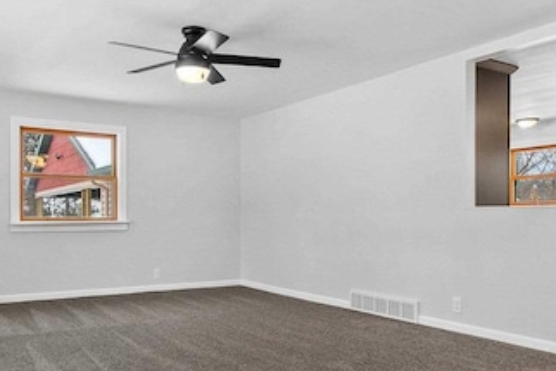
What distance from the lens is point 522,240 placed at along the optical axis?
446 cm

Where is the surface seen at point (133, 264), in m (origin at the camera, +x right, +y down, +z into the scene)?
(-1.87, 1.03, 6.84)

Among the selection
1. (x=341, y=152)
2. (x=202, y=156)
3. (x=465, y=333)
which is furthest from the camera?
(x=202, y=156)

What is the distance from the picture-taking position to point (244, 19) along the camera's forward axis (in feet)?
13.3

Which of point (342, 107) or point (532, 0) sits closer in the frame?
point (532, 0)

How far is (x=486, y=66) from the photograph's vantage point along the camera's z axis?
5.37 m

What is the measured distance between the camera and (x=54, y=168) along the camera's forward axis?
21.3ft

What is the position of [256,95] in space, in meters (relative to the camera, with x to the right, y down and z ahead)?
(-0.27, -1.03, 6.44)

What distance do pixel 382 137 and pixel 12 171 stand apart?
13.4ft

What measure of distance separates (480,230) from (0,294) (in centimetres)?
501

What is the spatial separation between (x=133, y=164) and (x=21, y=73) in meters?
1.94

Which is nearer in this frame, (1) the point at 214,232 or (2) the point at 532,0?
(2) the point at 532,0

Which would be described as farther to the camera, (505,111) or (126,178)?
(126,178)

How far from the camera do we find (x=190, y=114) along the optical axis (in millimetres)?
7463

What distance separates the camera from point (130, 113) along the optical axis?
6.92m

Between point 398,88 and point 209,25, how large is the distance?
7.17 feet

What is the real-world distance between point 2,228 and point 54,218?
2.09 feet

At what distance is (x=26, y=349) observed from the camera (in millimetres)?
3881

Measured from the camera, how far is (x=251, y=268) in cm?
759

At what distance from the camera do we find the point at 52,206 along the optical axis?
21.1 feet

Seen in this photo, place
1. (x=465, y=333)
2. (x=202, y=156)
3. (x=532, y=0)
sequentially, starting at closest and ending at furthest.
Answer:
(x=532, y=0)
(x=465, y=333)
(x=202, y=156)

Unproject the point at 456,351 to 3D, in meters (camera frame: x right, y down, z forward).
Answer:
(1.31, 1.24, 4.15)

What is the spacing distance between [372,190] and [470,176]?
114 centimetres
